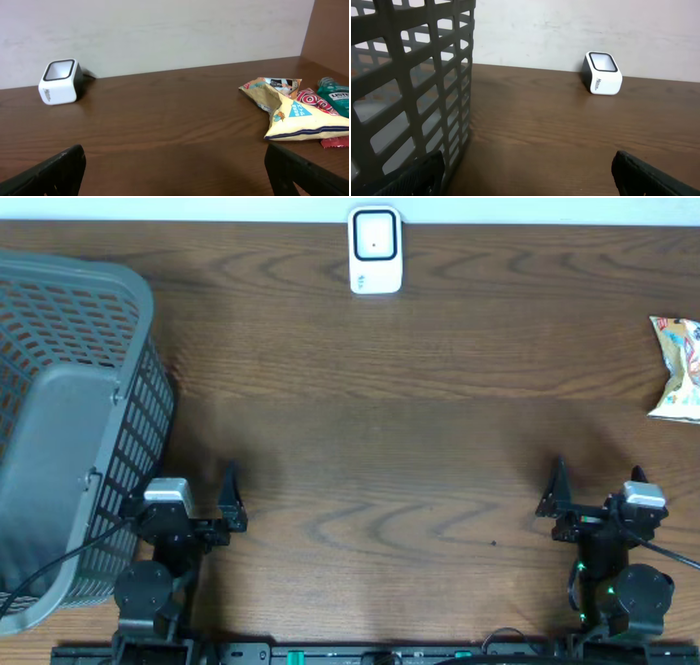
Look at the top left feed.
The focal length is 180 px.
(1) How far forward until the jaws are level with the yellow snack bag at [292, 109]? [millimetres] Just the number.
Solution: 177
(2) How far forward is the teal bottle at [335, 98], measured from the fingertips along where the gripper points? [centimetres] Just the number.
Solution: 25.5
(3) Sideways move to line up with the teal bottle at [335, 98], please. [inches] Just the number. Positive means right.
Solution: +13.0
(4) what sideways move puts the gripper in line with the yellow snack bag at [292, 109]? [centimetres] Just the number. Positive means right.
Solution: +18.9
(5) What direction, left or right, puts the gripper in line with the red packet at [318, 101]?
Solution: right
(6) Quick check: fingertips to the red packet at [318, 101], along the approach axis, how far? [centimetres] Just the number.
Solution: 24.7
